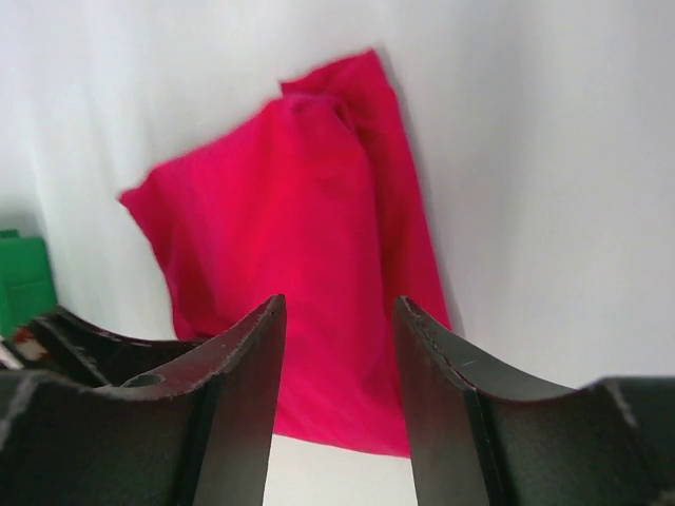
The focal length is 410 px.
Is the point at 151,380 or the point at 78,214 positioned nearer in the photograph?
the point at 151,380

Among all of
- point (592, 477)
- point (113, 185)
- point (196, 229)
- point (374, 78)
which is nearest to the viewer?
point (592, 477)

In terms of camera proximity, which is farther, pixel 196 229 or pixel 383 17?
pixel 196 229

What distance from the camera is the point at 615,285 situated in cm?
17.7

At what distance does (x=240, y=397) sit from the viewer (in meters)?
0.084

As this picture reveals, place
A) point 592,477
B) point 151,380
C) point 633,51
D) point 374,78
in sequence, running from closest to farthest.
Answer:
1. point 592,477
2. point 151,380
3. point 633,51
4. point 374,78

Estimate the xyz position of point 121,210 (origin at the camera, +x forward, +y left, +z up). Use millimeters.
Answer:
(368, 198, 41)

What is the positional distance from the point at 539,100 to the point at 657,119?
0.045 meters

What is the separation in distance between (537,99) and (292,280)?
0.148 metres

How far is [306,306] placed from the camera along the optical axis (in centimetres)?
22.4

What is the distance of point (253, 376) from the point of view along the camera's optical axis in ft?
0.314

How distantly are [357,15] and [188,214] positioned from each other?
0.524 ft

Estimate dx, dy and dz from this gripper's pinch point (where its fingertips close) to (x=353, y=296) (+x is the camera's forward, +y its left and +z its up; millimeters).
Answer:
(62, -7, -4)

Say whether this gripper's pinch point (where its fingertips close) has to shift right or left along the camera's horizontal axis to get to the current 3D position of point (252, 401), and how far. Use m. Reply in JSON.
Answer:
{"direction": "left", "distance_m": 0.019}

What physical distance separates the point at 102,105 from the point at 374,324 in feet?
1.048

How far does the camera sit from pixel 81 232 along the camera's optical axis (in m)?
0.418

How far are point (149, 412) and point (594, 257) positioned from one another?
0.188 metres

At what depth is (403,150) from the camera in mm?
200

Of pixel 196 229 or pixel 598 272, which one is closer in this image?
pixel 598 272

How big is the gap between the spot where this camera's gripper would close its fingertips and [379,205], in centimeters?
7.6

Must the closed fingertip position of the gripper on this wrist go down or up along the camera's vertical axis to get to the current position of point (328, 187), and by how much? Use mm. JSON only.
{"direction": "up", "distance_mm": 51}

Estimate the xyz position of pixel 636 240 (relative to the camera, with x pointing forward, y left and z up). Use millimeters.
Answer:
(170, -123, 6)

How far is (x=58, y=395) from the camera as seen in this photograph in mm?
36

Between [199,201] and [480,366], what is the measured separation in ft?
0.726

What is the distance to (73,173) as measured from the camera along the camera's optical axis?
16.02 inches

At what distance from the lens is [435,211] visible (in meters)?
0.214

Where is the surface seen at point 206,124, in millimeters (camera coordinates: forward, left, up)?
(293, 97, 93)
